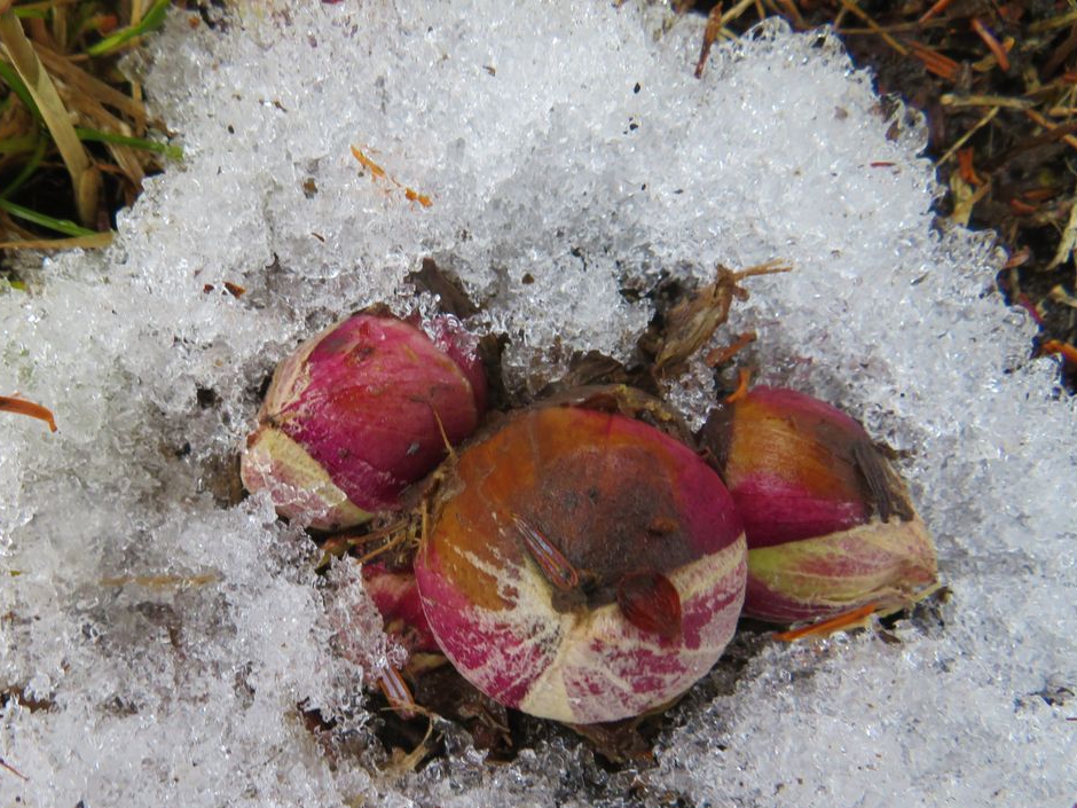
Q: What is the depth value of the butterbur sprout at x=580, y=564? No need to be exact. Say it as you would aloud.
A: Five inches.
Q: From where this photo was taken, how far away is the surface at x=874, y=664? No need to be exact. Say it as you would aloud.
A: Six inches.
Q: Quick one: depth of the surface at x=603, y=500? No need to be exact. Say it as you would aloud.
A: Five inches.
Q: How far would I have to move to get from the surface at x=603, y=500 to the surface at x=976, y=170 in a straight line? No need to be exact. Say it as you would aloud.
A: Four inches.
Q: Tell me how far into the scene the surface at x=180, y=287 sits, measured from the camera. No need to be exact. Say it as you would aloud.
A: Six inches.
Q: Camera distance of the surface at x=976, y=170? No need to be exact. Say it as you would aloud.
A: Seven inches.
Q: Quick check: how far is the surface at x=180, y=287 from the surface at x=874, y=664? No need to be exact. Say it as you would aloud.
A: Four inches.
